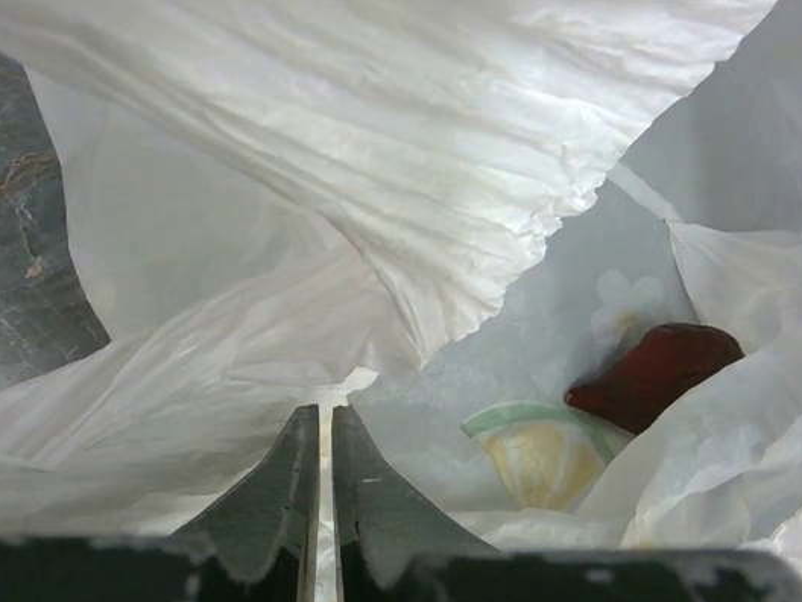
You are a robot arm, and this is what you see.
Query: If this photo were mirrored horizontally, on which side of the gripper would the dark red fruit at <684, 353> appear, left or right?
Result: Left
Query: Is the dark red fruit at <684, 353> in the direction the gripper goes when it moves left in the camera image?
Result: No
